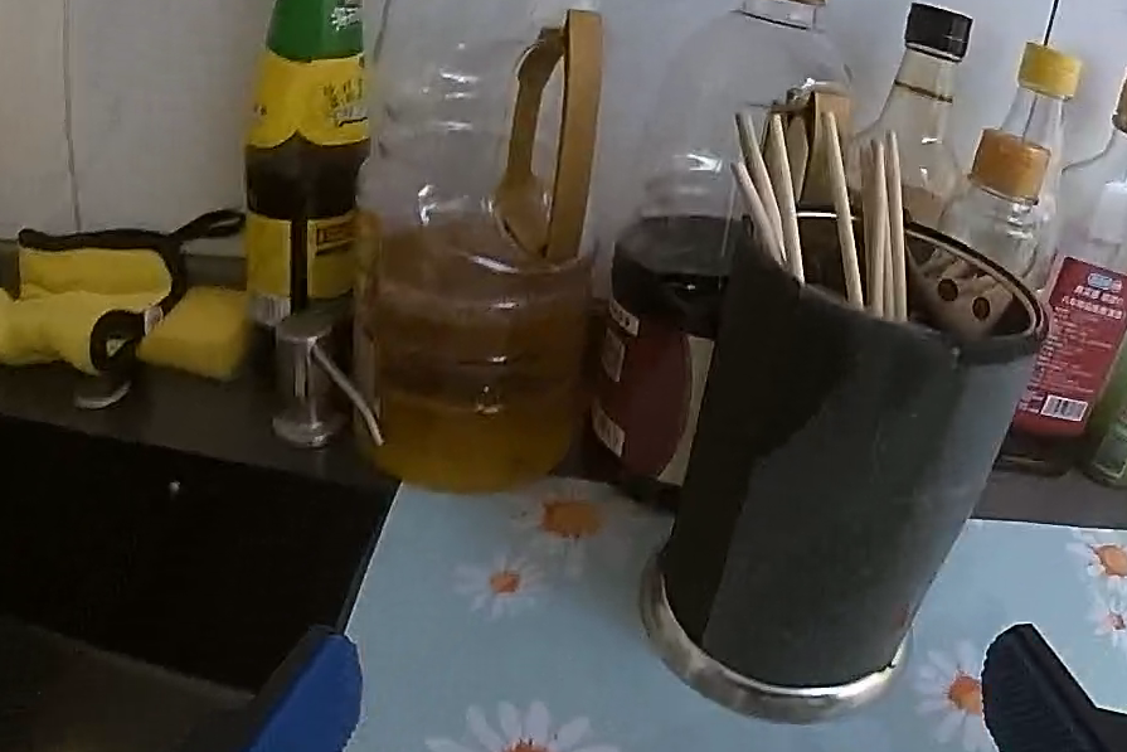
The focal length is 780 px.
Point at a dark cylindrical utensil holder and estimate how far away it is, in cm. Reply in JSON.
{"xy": [848, 433], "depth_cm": 21.9}
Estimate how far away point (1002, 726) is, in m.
0.103
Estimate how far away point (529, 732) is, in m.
0.255
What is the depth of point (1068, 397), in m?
0.422
